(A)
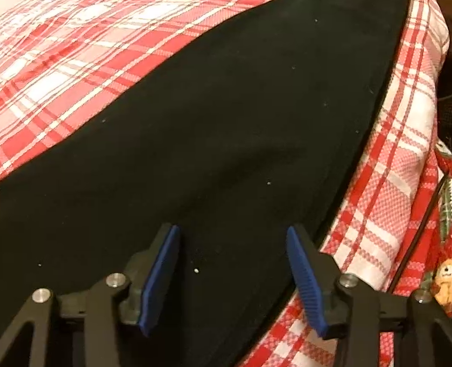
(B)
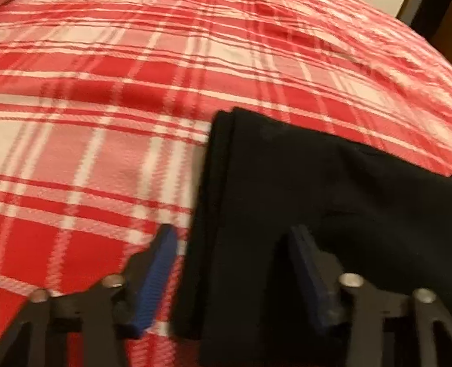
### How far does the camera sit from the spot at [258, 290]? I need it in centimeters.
10.3 centimeters

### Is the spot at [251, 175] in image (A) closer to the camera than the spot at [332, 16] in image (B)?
Yep

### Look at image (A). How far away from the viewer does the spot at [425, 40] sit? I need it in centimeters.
18.4 centimeters

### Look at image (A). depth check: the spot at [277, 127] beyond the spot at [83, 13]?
Nope

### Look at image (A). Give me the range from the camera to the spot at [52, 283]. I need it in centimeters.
9.8 centimeters

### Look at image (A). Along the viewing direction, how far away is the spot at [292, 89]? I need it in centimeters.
16.5 centimeters

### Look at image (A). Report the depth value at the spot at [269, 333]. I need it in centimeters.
10.9 centimeters

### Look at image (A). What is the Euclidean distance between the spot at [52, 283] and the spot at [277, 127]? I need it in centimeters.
14.9 centimeters

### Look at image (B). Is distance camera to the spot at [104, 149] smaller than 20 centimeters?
Yep

